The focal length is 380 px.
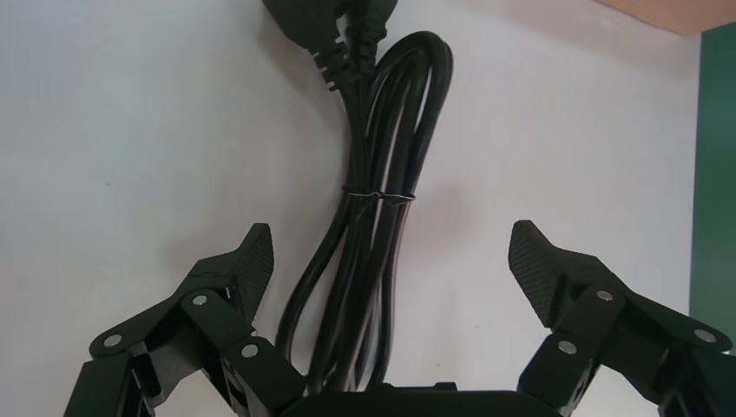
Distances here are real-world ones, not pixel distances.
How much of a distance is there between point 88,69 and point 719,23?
0.382m

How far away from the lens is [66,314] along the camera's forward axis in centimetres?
13.1

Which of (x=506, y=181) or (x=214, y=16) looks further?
(x=506, y=181)

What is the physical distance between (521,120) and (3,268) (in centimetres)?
24.5

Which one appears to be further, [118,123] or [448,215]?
[448,215]

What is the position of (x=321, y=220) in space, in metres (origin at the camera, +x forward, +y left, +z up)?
(0.172, 0.022, -0.003)

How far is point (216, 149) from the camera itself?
0.152 meters

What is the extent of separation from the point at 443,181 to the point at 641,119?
182 millimetres

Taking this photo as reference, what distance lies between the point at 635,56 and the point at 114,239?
0.337m

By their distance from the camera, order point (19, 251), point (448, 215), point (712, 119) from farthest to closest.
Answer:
point (712, 119)
point (448, 215)
point (19, 251)

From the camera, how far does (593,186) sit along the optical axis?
0.831 feet

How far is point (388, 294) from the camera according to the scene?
0.165 meters

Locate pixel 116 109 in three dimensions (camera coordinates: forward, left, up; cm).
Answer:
(13.7, 9.2, 3.7)

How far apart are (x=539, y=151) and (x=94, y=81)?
22.5cm

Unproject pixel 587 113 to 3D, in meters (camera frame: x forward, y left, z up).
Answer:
(0.250, -0.144, 0.066)

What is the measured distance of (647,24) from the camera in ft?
0.917

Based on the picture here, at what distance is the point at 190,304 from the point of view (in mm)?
97

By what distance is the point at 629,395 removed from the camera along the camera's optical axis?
11.02 inches

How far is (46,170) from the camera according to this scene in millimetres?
128

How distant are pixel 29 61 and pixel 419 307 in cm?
18.5

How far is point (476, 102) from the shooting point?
210 mm

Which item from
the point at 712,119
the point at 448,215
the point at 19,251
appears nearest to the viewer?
the point at 19,251
